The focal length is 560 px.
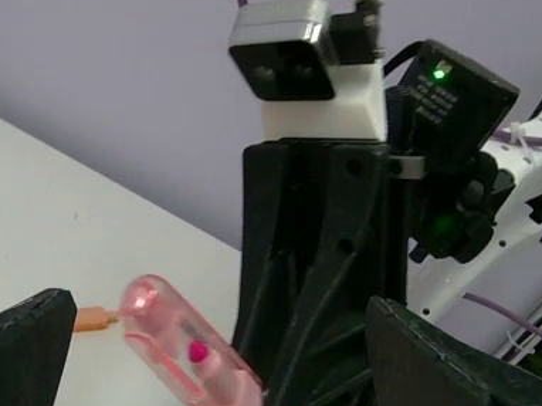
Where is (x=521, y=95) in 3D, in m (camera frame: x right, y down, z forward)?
(0.300, -0.128, 0.696)

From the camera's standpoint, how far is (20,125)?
2.915 feet

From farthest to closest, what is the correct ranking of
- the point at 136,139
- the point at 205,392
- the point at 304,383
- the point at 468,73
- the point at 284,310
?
the point at 136,139
the point at 468,73
the point at 284,310
the point at 304,383
the point at 205,392

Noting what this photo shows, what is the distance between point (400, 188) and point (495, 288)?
63.8 cm

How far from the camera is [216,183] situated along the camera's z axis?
844mm

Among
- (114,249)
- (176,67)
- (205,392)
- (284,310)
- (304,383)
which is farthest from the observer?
(176,67)

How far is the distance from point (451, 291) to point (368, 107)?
35.1 cm

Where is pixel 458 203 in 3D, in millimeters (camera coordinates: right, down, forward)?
(115, 1, 349)

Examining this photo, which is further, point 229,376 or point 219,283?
point 219,283

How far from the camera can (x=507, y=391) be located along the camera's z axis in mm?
83

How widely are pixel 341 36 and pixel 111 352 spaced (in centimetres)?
45.1

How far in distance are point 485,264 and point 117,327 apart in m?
0.389

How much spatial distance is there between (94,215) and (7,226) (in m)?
0.124

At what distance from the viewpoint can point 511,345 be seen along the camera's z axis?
0.814 m

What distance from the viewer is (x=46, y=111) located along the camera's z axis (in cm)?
86.8

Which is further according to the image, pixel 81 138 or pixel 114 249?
pixel 81 138

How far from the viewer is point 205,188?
852 mm

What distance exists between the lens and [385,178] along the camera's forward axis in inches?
9.21

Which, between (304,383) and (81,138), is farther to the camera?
(81,138)

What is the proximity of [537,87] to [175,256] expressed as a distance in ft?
1.634

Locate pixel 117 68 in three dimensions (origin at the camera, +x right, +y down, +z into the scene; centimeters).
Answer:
(-22.5, -19.5, 81.5)

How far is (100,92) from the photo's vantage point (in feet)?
2.737

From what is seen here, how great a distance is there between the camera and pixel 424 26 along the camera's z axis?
69.5 centimetres
